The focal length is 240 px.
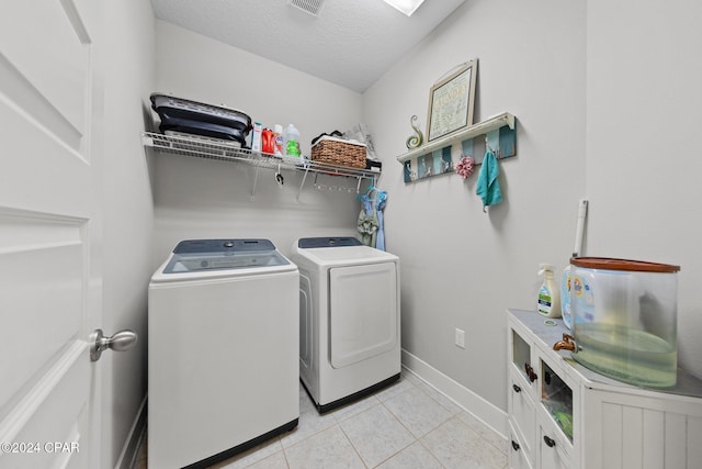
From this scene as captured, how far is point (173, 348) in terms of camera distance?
112 cm

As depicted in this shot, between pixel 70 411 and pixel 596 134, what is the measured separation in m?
1.83

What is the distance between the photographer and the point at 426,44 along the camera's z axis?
1.89 metres

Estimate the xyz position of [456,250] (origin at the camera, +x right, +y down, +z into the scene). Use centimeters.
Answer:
(73, 11, 166)

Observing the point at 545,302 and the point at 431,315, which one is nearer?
the point at 545,302

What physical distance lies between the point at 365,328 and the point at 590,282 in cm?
127

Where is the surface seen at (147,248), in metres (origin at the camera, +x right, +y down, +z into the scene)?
(-1.30, 0.09, 1.54)

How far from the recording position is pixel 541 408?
89cm

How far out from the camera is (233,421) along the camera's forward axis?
124 cm

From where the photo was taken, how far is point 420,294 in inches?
76.4

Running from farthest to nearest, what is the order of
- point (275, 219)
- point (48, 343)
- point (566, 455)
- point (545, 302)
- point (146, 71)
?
point (275, 219), point (146, 71), point (545, 302), point (566, 455), point (48, 343)

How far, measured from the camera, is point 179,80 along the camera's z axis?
5.89 feet

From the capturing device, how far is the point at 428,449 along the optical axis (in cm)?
131

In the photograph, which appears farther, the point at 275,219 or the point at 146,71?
the point at 275,219

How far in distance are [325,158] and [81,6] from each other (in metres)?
1.53

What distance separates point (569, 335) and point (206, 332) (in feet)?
5.12

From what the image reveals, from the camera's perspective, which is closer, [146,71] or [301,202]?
[146,71]

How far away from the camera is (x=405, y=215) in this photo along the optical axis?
2096 millimetres

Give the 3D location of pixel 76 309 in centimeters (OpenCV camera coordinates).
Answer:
(-58, 16, 50)

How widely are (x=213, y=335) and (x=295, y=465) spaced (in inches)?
30.9

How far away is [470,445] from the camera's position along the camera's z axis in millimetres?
1335

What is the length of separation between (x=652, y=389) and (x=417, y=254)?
1380mm

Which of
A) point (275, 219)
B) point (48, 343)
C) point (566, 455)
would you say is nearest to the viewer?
point (48, 343)
